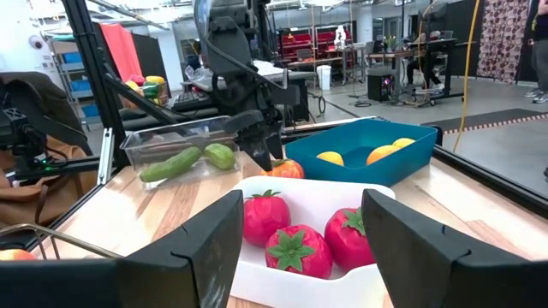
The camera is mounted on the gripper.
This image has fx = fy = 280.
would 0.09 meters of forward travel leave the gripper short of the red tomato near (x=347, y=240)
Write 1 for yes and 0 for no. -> 1
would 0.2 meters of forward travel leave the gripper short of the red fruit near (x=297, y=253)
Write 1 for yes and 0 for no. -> 0
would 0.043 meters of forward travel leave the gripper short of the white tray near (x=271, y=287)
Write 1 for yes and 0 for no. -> 1
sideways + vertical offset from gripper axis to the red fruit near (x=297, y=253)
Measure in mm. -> Shift 11 millimeters right and 127 millimeters down.
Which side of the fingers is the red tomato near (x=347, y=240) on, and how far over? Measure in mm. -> About 62 millimeters right, I think.
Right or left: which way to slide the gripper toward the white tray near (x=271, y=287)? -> For the white tray near (x=271, y=287), it's left.
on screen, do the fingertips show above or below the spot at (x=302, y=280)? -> The fingertips appear above the spot at (x=302, y=280) in the photo.
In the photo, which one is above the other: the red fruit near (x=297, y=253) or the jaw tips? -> The jaw tips appear above the red fruit near (x=297, y=253) in the photo.
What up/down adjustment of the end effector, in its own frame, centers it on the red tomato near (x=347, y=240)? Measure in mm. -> Go 124 millimeters down.
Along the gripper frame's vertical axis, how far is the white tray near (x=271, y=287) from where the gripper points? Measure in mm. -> It's 148 millimeters down.
